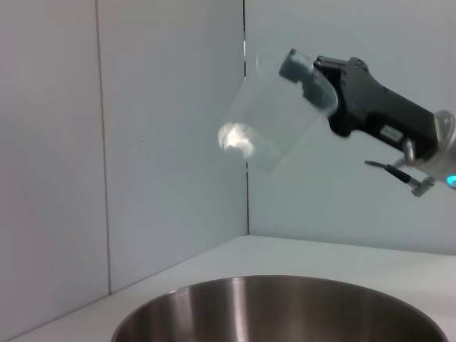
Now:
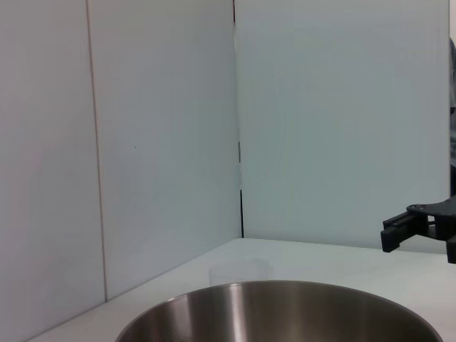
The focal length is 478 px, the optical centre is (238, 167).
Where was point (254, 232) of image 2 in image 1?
[261, 230]
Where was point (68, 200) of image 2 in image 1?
[72, 193]
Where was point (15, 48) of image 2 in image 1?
[21, 39]
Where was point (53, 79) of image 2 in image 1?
[59, 70]
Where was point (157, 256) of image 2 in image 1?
[162, 251]
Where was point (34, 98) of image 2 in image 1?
[40, 89]
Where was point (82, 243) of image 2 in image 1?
[86, 235]
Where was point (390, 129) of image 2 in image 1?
hidden
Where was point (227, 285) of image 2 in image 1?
[229, 279]
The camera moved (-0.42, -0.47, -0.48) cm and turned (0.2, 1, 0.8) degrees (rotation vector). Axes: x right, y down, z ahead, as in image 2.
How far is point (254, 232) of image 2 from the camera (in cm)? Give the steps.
Match in image 1: (261, 230)
Lens distortion: small
Without the rotation = (261, 230) rotated by (-0.2, -1, -0.8) degrees = (254, 231)
Shift in y = 231 - 232 = -1 px, too small to triangulate
Estimated depth: about 103.1 cm
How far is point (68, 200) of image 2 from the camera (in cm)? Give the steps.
Match in image 1: (72, 193)
Lens distortion: small
Without the rotation = (72, 193) rotated by (-0.2, -1, -0.8) degrees = (63, 197)
Shift in x = 63 - 68 = -5 px, too small to triangulate
Estimated depth: about 60.6 cm
